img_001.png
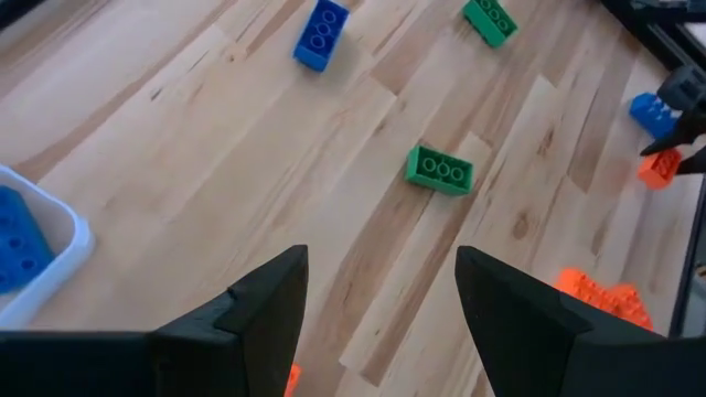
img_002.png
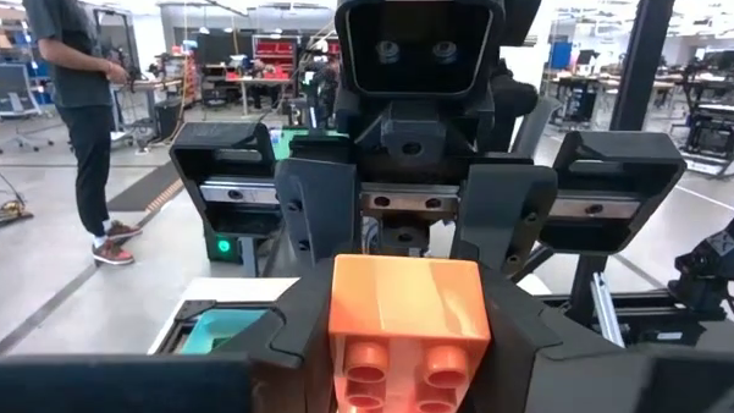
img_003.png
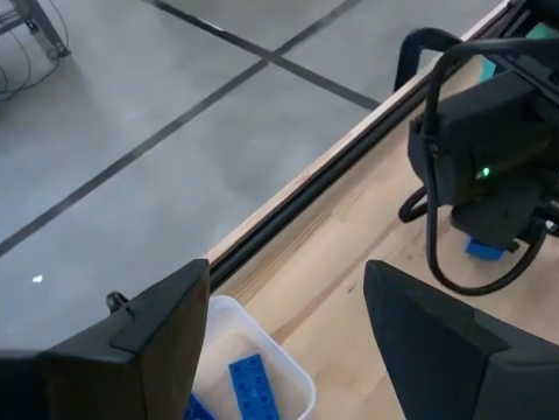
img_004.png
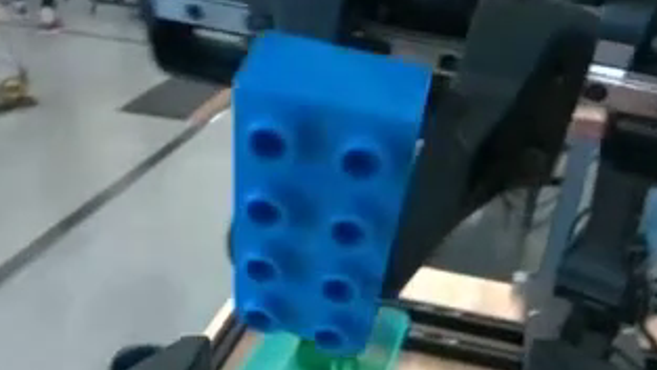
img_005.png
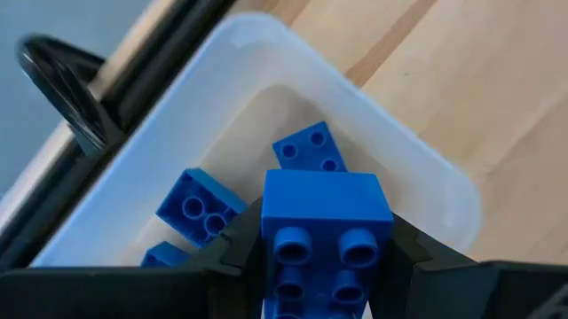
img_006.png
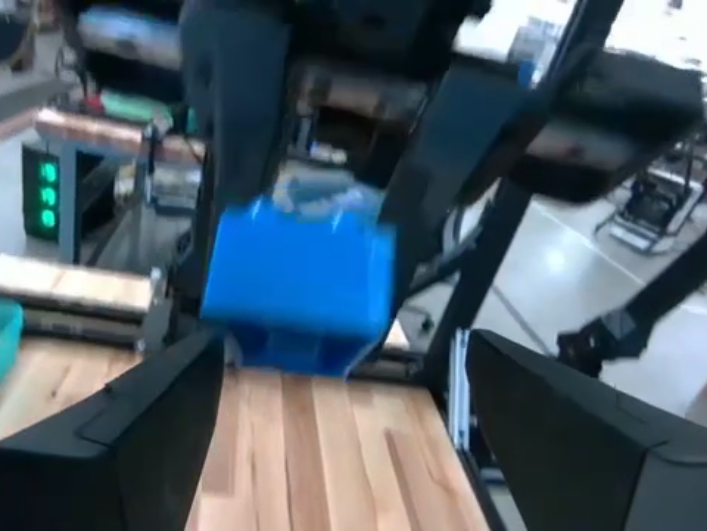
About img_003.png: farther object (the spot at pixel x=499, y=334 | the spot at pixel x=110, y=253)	the spot at pixel x=110, y=253
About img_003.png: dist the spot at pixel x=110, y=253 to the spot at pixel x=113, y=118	902mm
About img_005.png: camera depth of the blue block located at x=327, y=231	73mm
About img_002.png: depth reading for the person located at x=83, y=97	2377mm
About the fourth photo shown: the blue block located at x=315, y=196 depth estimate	124mm
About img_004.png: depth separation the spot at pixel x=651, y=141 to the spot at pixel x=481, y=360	526mm
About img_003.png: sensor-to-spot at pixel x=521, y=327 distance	364mm
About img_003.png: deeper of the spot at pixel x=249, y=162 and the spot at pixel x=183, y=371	the spot at pixel x=249, y=162
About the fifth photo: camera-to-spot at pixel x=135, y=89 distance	172mm
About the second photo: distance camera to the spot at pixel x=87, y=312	2165mm
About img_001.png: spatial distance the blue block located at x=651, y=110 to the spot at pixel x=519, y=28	229mm
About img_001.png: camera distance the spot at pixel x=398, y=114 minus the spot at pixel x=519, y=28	-91mm
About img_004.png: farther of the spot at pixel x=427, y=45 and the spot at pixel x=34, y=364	the spot at pixel x=34, y=364
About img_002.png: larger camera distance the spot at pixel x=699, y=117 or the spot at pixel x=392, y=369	the spot at pixel x=699, y=117
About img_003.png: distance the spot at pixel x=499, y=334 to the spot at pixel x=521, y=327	364mm
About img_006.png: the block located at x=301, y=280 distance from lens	90mm
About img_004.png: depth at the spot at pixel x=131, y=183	3169mm
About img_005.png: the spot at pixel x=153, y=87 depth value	174mm
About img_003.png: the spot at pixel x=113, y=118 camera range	2062mm
